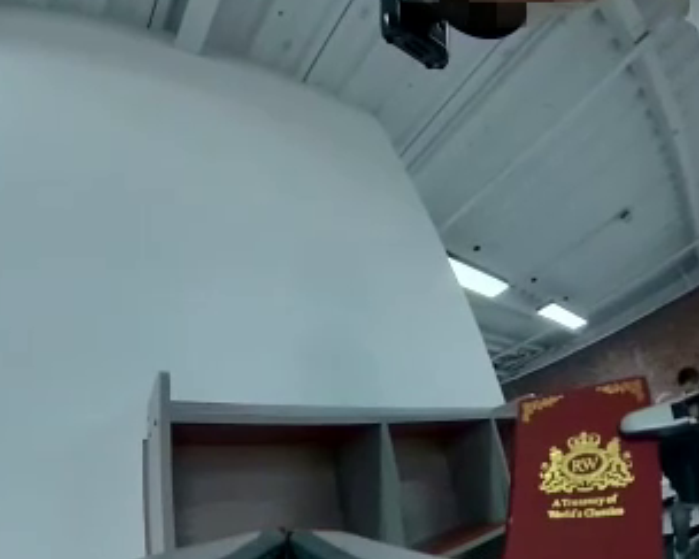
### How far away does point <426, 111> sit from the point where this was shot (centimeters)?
About 201.8 cm.

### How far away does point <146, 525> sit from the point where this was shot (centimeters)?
About 33.0 cm.

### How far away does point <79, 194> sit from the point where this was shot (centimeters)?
About 58.7 cm.

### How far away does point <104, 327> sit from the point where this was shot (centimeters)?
About 46.5 cm.

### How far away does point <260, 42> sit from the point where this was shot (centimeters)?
About 153.4 cm.

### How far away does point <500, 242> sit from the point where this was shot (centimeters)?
About 302.6 cm.

